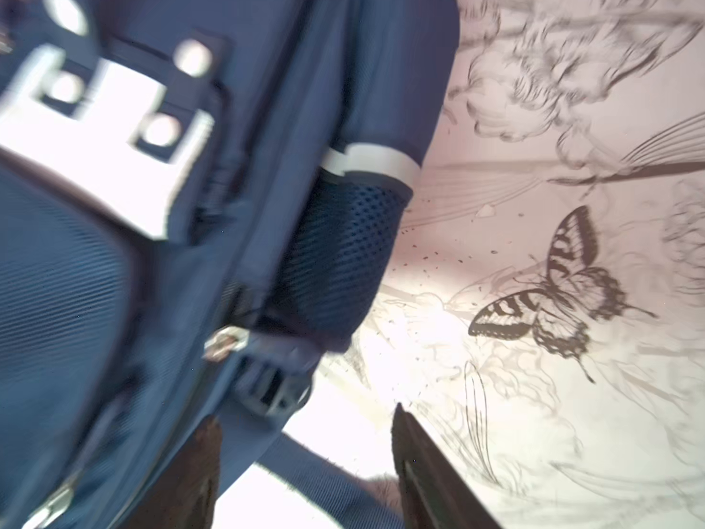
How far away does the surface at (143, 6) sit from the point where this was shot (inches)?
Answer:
5.2
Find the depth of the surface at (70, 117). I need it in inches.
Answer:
5.0
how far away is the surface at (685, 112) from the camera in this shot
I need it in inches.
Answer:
8.1
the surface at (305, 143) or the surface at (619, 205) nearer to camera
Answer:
surface at (305, 143)
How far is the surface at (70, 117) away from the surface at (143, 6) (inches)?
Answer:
2.3
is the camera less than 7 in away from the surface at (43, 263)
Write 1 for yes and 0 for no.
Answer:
1
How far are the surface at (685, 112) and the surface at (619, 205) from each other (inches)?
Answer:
2.3
